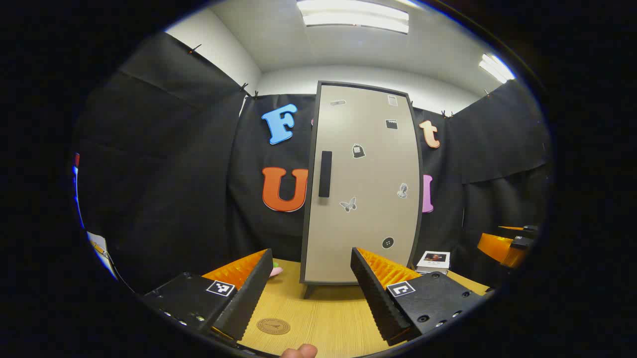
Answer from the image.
> How far is the surface at x=403, y=96 from me, looking through this camera?
roughly 0.497 metres
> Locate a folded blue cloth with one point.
not in frame
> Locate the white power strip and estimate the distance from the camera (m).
not visible
> distance camera the cabinet at x=360, y=189
roughly 0.451 metres
> distance from camera to the surface at x=262, y=152?
roughly 0.979 metres
